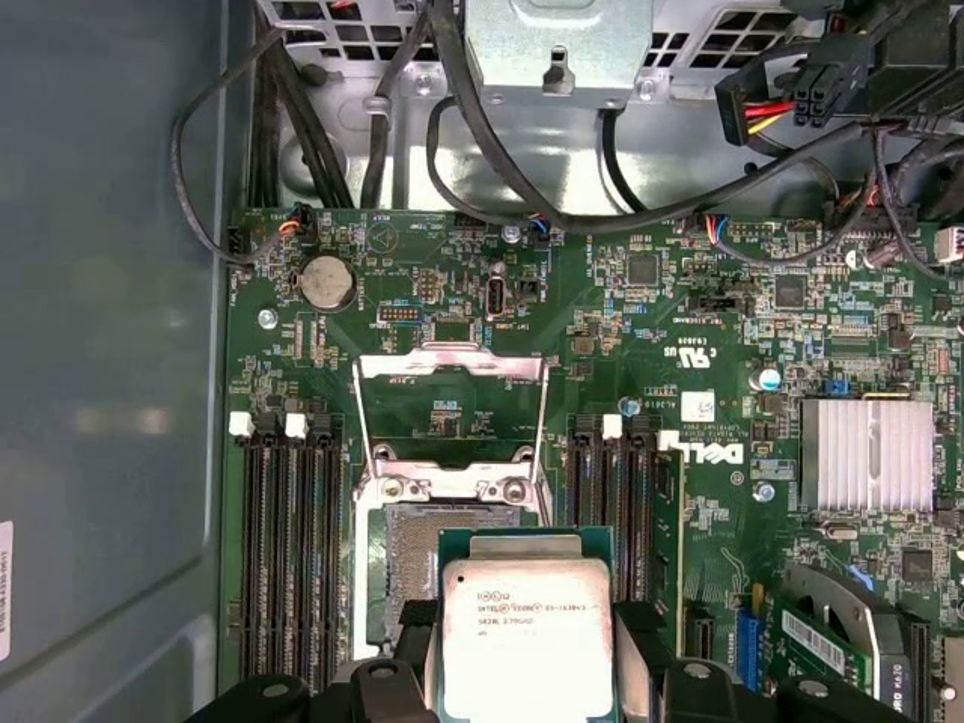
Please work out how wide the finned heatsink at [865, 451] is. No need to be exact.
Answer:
5 centimeters
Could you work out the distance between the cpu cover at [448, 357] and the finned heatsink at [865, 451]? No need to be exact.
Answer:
16 centimeters
